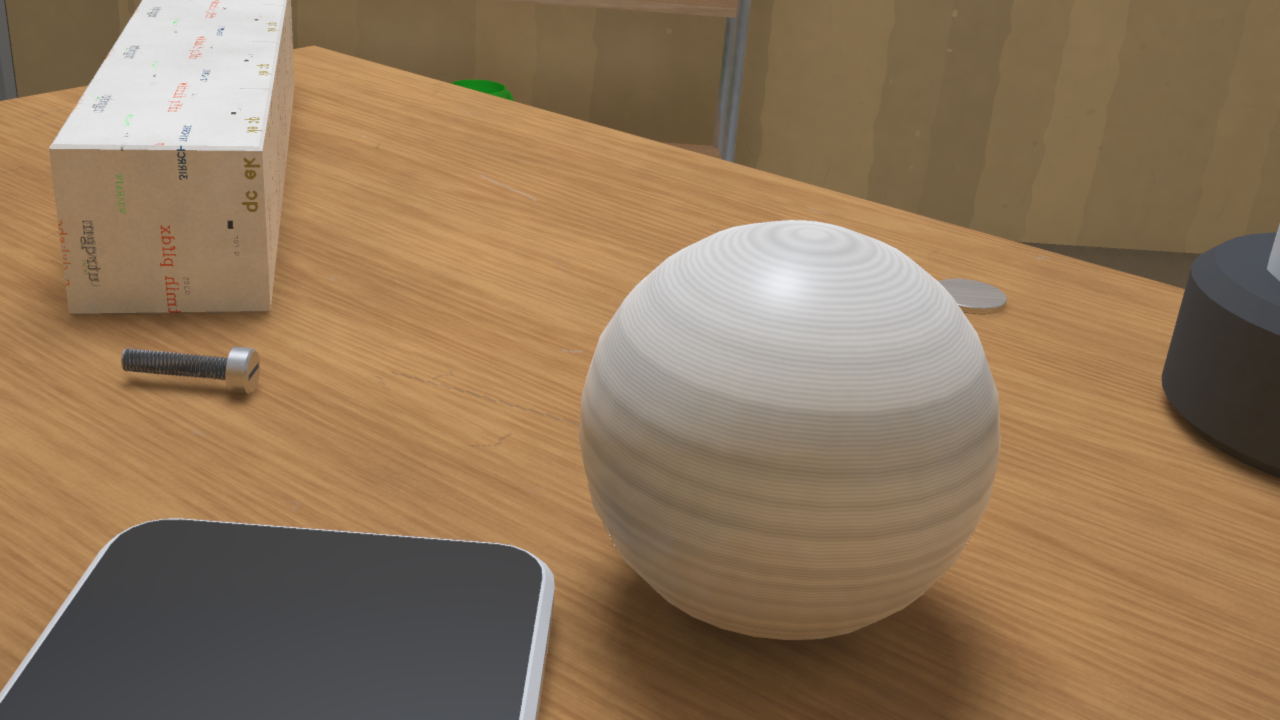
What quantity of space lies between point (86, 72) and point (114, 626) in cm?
251.7

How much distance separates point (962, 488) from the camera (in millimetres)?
187

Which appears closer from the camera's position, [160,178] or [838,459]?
[838,459]

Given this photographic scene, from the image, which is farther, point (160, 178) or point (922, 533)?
point (160, 178)

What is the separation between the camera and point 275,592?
0.664 feet

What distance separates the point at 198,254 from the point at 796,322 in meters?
0.172

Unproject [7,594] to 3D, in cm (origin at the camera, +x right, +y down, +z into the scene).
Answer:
(-10.0, 3.7, 21.0)

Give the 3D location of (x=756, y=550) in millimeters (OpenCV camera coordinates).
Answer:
(16, 26, 182)

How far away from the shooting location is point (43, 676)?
18.2cm

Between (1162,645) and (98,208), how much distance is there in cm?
23.2

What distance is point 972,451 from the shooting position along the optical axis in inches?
7.40

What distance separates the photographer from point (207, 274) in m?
0.304

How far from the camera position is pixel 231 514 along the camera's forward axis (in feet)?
0.772

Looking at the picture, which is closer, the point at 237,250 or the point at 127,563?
the point at 127,563

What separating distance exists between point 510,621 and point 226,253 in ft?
0.466

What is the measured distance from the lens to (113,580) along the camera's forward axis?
0.202 meters

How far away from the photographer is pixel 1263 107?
2.511 m
